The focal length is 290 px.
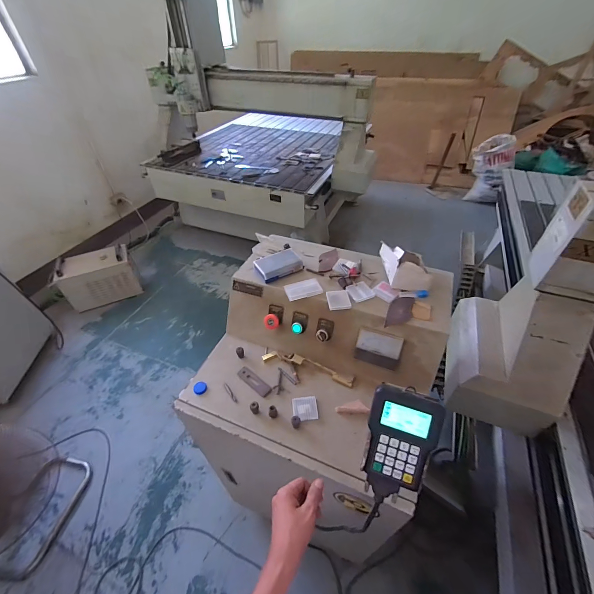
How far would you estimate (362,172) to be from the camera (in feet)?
6.738

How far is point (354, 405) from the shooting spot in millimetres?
658

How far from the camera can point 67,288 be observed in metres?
2.086

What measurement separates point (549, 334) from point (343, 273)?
1.936 feet

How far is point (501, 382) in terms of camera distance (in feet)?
2.706

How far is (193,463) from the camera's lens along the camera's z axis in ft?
4.751

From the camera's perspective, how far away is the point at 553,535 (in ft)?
2.467

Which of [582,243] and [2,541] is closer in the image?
[582,243]

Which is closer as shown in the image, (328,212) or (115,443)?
(115,443)

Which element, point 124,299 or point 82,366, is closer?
point 82,366

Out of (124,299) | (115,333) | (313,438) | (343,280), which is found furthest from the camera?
(124,299)

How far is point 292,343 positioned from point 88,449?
1.444 metres

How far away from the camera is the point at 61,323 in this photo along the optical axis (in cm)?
207.0

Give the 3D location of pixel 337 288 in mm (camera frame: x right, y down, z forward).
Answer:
(106, -22, 763)

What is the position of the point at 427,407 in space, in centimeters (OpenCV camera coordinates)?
(20.7, 17.4, 46.3)

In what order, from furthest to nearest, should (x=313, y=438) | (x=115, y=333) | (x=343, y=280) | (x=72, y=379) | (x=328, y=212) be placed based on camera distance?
(x=328, y=212) → (x=115, y=333) → (x=72, y=379) → (x=343, y=280) → (x=313, y=438)

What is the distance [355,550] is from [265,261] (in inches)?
46.87

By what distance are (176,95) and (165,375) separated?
2062 millimetres

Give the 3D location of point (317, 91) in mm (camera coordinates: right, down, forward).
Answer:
(145, -1435, 2042)

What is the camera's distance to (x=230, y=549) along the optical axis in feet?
3.990

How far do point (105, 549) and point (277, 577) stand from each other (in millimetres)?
1328

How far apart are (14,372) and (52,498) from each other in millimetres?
825

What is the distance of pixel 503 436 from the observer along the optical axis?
1.213 m
